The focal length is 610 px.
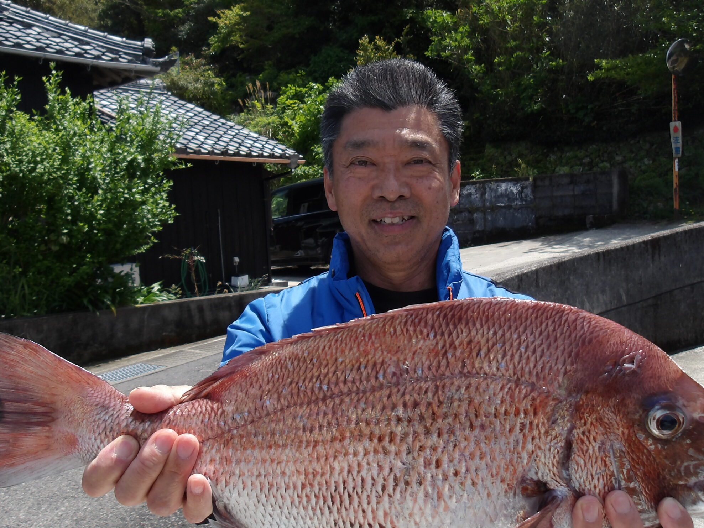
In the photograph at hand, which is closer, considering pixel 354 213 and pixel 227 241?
pixel 354 213

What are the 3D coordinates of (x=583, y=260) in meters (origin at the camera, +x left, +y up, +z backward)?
(-2.38, 0.04, -6.25)

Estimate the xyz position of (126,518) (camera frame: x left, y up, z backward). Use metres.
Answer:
(1.56, -1.76, -4.21)

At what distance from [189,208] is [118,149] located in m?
3.93

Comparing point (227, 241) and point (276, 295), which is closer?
point (276, 295)

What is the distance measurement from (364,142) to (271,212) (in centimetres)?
1460

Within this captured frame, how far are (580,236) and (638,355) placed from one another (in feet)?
49.0

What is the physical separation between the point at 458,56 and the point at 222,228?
13.8m

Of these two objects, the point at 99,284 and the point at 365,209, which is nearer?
the point at 365,209

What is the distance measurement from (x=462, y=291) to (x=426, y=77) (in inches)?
29.2

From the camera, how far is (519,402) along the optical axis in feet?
4.82

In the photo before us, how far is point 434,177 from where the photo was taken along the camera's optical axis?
199 cm

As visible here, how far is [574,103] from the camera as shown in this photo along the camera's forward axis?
66.1 ft

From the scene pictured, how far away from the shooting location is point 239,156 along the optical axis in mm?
13098

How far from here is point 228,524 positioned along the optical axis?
159 centimetres

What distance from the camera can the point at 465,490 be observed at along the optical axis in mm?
1431

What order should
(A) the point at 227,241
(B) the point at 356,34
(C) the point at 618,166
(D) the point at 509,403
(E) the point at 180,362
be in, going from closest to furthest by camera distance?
(D) the point at 509,403, (E) the point at 180,362, (A) the point at 227,241, (C) the point at 618,166, (B) the point at 356,34

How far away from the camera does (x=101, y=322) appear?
27.7 ft

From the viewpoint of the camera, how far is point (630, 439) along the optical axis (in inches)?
56.1

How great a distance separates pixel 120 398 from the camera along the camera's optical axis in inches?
67.2

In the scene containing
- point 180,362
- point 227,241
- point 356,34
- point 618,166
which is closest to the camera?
point 180,362

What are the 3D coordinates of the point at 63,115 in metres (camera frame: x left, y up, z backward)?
(4.24, 2.18, -8.99)

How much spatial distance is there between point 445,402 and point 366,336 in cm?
27
